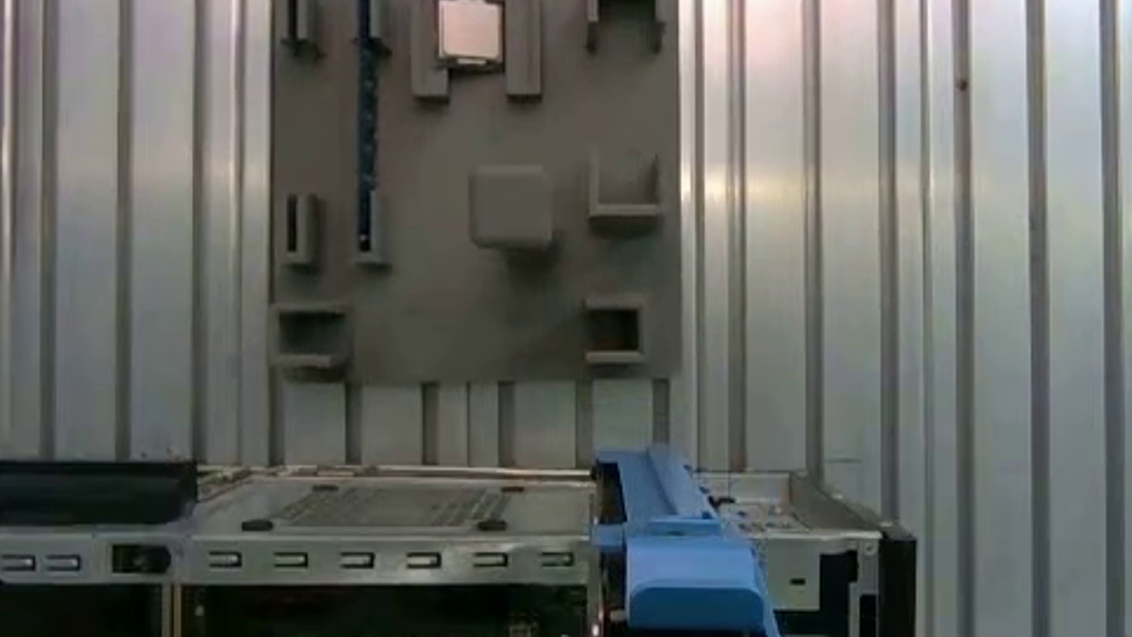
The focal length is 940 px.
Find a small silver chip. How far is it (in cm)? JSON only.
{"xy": [468, 22], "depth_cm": 47.1}
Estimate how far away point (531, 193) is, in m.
0.340
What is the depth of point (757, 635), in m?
0.129
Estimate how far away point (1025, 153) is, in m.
0.492
